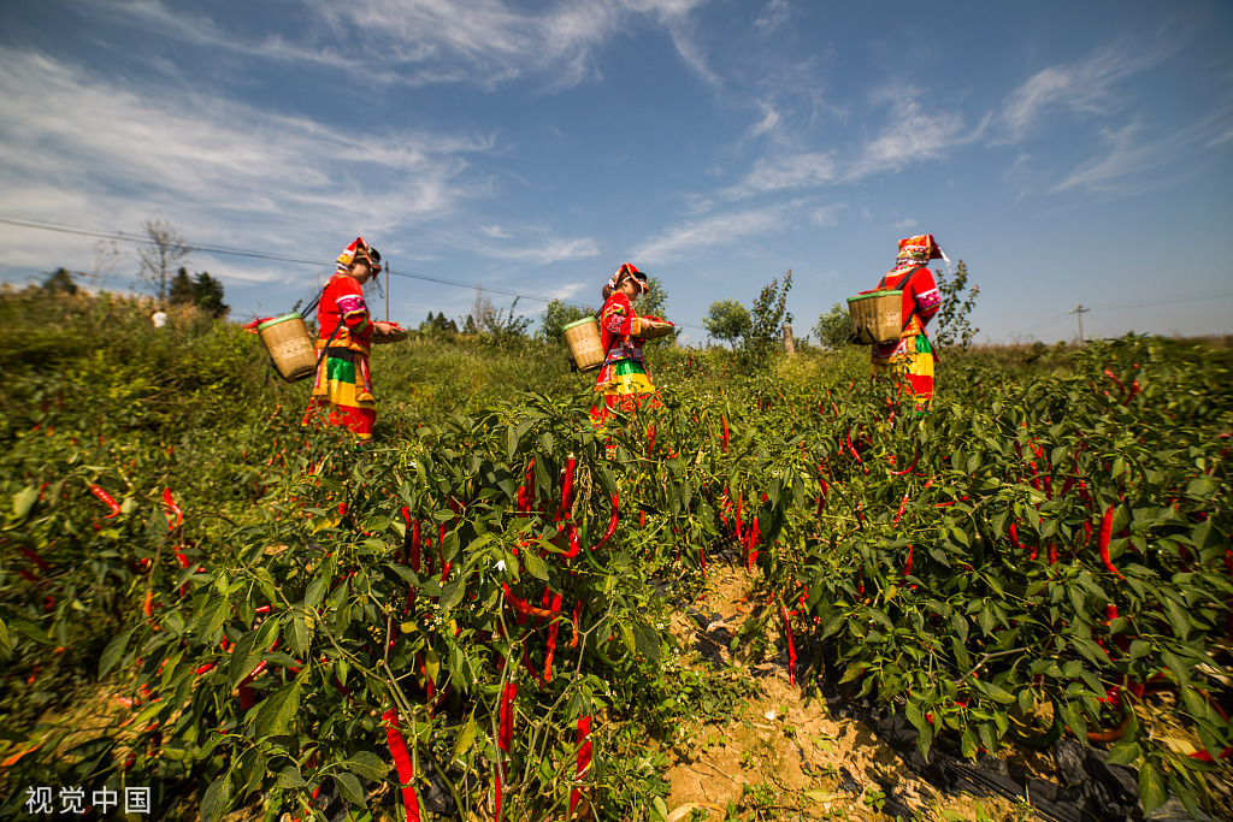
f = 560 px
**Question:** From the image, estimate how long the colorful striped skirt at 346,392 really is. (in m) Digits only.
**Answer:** 0.66

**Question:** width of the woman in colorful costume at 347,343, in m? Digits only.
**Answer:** 0.49

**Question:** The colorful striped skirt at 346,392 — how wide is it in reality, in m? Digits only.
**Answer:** 0.43

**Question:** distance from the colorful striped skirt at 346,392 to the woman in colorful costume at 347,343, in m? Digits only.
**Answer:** 0.34

